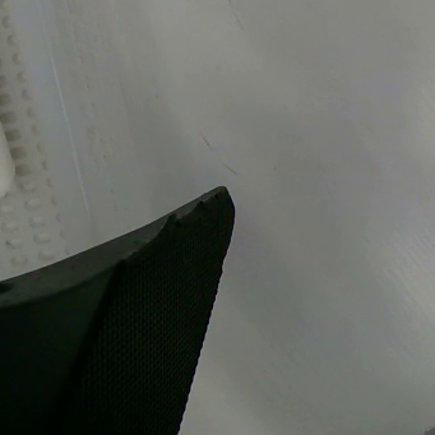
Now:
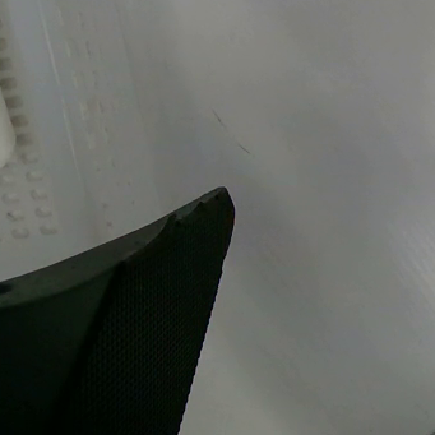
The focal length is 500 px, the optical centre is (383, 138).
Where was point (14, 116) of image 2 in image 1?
[14, 148]
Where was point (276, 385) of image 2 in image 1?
[268, 398]
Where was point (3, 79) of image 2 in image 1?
[2, 114]
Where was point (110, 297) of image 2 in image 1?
on the gripper
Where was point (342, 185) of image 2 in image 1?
[325, 201]
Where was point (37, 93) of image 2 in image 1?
[35, 126]
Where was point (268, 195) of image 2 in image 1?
[256, 213]
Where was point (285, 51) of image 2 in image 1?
[268, 78]
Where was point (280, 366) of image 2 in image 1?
[272, 378]
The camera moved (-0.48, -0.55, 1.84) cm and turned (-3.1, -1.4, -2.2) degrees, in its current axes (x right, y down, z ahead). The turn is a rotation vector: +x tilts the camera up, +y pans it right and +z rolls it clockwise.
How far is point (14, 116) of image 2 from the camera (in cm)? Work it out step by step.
Match in image 1: (14, 148)
Lens distortion: too large to triangulate
Depth: about 24.0 cm
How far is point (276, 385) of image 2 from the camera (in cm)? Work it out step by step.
Match in image 1: (268, 398)
Lens distortion: small
With the camera's turn undone = (268, 398) rotated by (3.1, 1.4, 2.2) degrees = (275, 359)
Shift in y = 359 - 385 = -26 px
Pixels from centre = 359 - 138 = 221 px
Depth = (focal length * move down - pixels from centre * move ahead) / shift = (500 * (-0.55) - 221 * 1.84) / (-26) = (-275 - 406.64) / (-26) = -681.64 / (-26) = 26.2 cm
